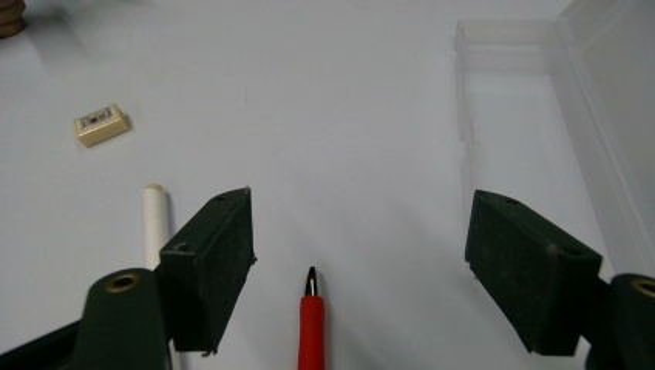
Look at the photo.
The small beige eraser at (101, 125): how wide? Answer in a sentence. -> The true width of the small beige eraser at (101, 125) is 0.022m.
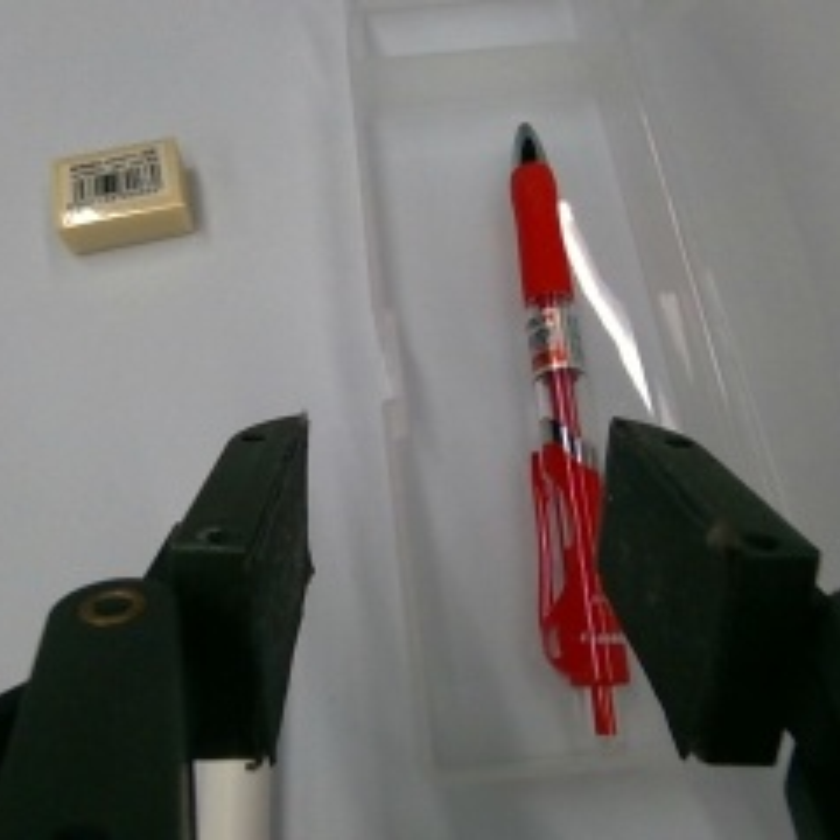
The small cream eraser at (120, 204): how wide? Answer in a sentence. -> The true width of the small cream eraser at (120, 204) is 0.023m.
